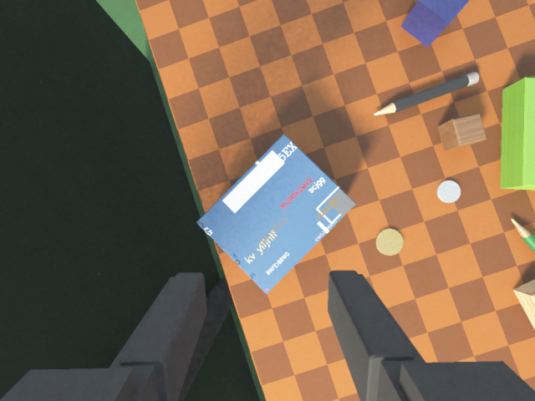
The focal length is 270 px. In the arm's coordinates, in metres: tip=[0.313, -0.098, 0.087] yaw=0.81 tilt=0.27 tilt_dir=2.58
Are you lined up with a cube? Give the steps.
Cube: pixel (461, 131)
Going straight down, the gripper lands at: (273, 250)
Gap right in the image ≈ 0.160 m
Gap up in the image ≈ 0.096 m
Image right, in the arm's axes = (cos(yaw), sin(yaw)) = (cos(0.81), sin(0.81)) = (0.689, 0.724)
Image up, in the arm's axes = (-sin(yaw), cos(yaw)) = (-0.724, 0.689)
Move = gap right * image right + gap up * image up = 0.160 * (0.689, 0.724) + 0.096 * (-0.724, 0.689) = (0.041, 0.182) m
New position = tip + move = (0.313, -0.098) + (0.041, 0.182) = (0.354, 0.084) m
Distance to move = sqrt(0.041^2 + 0.182^2) = 0.187 m
Lined up (within 0.02 m)? 0.187 >= 0.02, so no
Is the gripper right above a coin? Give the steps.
Coin: pixel (389, 241)
Going straight down, the gripper lands at: (273, 250)
Gap right in the image ≈ 0.105 m
Gap up in the image ≈ 0.001 m
Image right, in the arm's axes = (cos(yaw), sin(yaw)) = (cos(0.81), sin(0.81)) = (0.689, 0.724)
Image up, in the arm's axes = (-sin(yaw), cos(yaw)) = (-0.724, 0.689)
Move = gap right * image right + gap up * image up = 0.105 * (0.689, 0.724) + 0.001 * (-0.724, 0.689) = (0.072, 0.077) m
New position = tip + move = (0.313, -0.098) + (0.072, 0.077) = (0.385, -0.021) m
Distance to move = sqrt(0.072^2 + 0.077^2) = 0.105 m
Lined up (within 0.02 m)? 0.105 >= 0.02, so no
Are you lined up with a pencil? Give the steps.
Pencil: pixel (430, 93)
Going straight down, the gripper lands at: (273, 250)
Gap right in the image ≈ 0.143 m
Gap up in the image ≈ 0.135 m
Image right, in the arm's axes = (cos(yaw), sin(yaw)) = (cos(0.81), sin(0.81)) = (0.689, 0.724)
Image up, in the arm's axes = (-sin(yaw), cos(yaw)) = (-0.724, 0.689)
Move = gap right * image right + gap up * image up = 0.143 * (0.689, 0.724) + 0.135 * (-0.724, 0.689) = (0.001, 0.197) m
New position = tip + move = (0.313, -0.098) + (0.001, 0.197) = (0.314, 0.099) m
Distance to move = sqrt(0.001^2 + 0.197^2) = 0.197 m
Lined up (within 0.02 m)? 0.197 >= 0.02, so no
